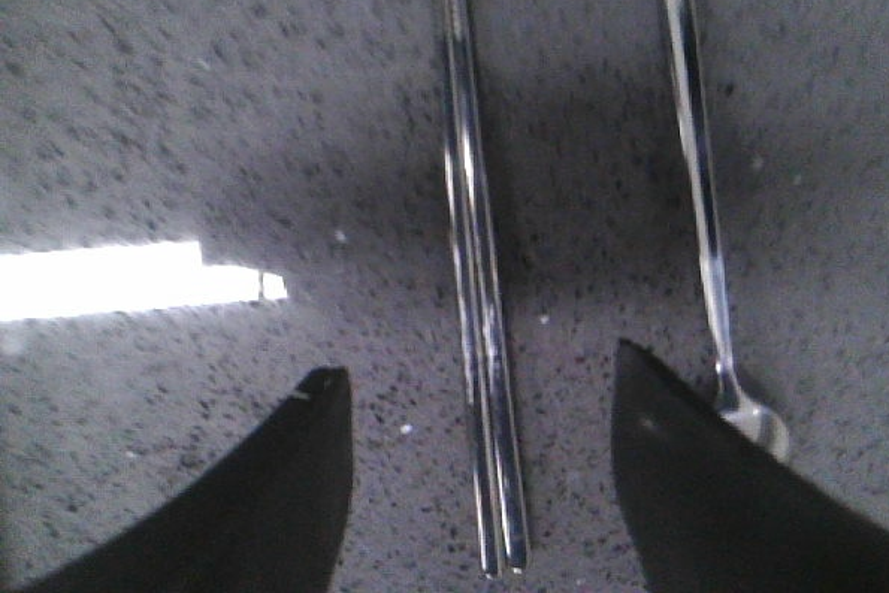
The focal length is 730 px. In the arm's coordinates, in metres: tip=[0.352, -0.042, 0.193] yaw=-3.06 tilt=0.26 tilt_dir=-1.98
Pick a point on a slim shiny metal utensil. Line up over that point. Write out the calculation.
Slim shiny metal utensil: at (496, 465)
Where the gripper would land: (453, 302)
Offset right in the picture ≈ 0.010 m
Offset up in the picture ≈ -0.045 m
Picture right, in the arm's axes = (cos(yaw), sin(yaw)) = (cos(-3.06), sin(-3.06)) = (-0.997, -0.082)
Picture up, in the arm's axes = (-sin(yaw), cos(yaw)) = (0.082, -0.997)
Move = offset right * picture right + offset up * picture up = 0.010 * (-0.997, -0.082) + (-0.045) * (0.082, -0.997) = (-0.014, 0.044) m
New position = tip + move = (0.352, -0.042) + (-0.014, 0.044) = (0.338, 0.002) m
Distance to move = sqrt((-0.014)^2 + 0.044^2) = 0.046 m
Lined up to begin with (within 0.02 m)? 0.046 >= 0.02, so no
